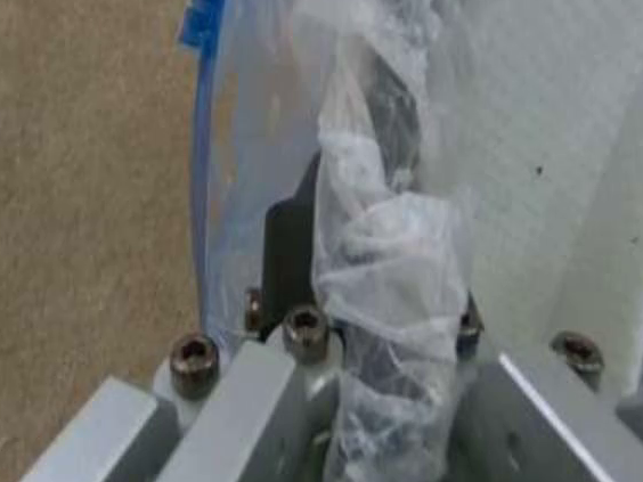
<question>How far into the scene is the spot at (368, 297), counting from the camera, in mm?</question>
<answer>Approximately 98 mm</answer>
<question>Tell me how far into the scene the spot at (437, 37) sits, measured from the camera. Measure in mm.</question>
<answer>Approximately 106 mm</answer>
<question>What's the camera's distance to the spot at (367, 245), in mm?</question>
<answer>Approximately 99 mm</answer>
